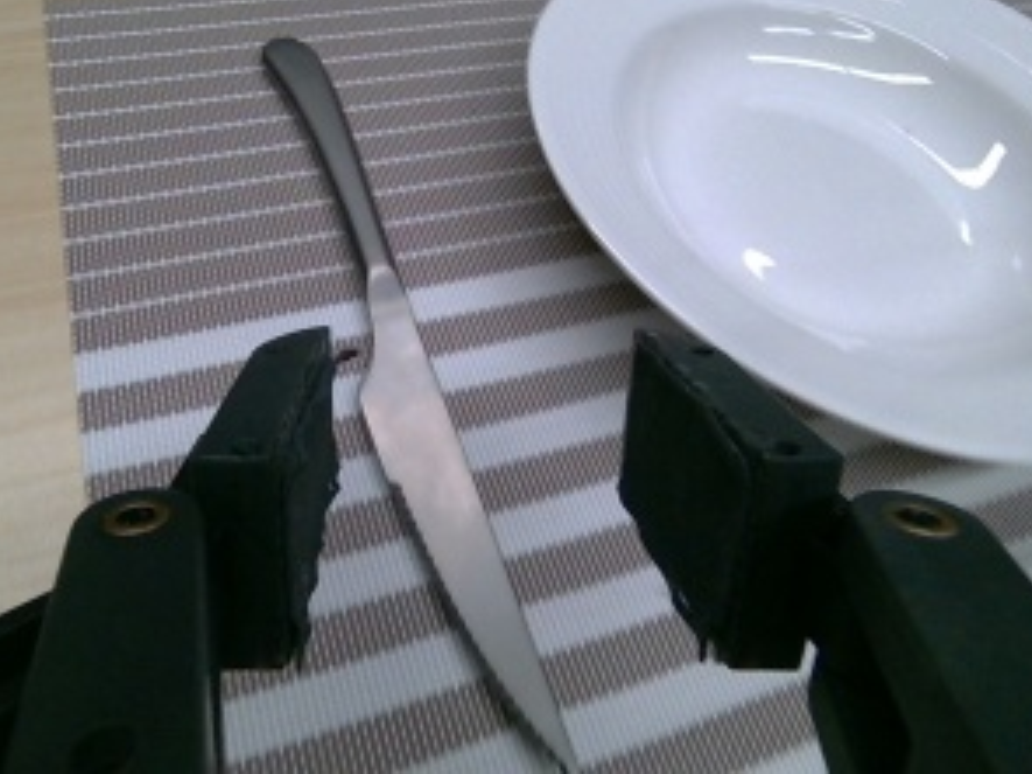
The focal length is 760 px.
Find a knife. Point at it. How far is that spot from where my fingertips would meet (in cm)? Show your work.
Where the fingertips would meet: pixel (484, 404), depth ≈ 11.4 cm
Knife: pixel (414, 394), depth ≈ 19.5 cm
Ahead = object depth − fingertip depth = 19.5 − 11.4 = 8.1 cm
Right of the fingertips ≈ -1.1 cm
Down from the fingertips ≈ 0.3 cm
Total distance = √(ahead² + right² + down²) = √(8.1² + (-1.1)² + 0.3²) = 8.2 cm
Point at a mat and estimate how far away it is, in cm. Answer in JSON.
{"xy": [152, 197], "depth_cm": 22.2}
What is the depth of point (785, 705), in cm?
16.8
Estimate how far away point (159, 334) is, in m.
0.20
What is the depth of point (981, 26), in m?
0.27
